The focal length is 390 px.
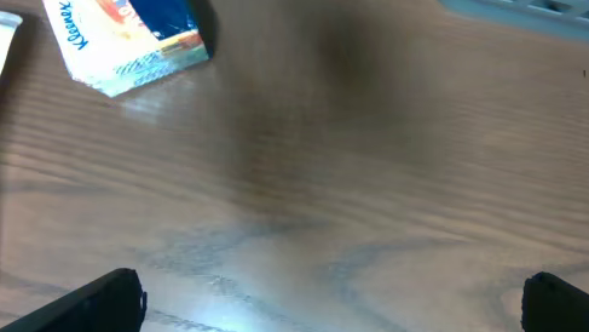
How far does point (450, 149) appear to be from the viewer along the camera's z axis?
280 mm

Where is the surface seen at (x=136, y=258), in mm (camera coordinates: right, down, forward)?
(-101, 60, 265)

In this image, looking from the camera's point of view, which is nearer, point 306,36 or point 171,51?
point 171,51

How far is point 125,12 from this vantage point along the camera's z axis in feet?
0.751

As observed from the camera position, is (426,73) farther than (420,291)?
Yes

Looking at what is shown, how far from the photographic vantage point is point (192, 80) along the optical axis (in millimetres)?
282

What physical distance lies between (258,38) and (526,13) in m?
0.196

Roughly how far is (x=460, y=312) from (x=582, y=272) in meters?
0.099

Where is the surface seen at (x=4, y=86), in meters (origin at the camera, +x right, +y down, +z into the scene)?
(-0.193, -0.053, 0.278)

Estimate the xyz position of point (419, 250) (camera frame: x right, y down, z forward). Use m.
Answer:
(0.088, 0.059, 0.270)

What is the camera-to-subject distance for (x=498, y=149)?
281mm

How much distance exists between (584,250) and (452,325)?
0.117m

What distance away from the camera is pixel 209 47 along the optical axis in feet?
0.938

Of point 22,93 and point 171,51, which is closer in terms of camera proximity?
point 171,51

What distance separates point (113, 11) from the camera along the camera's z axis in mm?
229

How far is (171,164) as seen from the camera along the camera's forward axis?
0.274m

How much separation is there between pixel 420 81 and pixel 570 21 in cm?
11.3

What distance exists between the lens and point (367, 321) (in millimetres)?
263

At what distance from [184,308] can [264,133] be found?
12.5cm

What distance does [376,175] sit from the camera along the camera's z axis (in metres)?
0.277

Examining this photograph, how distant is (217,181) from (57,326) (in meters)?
0.200
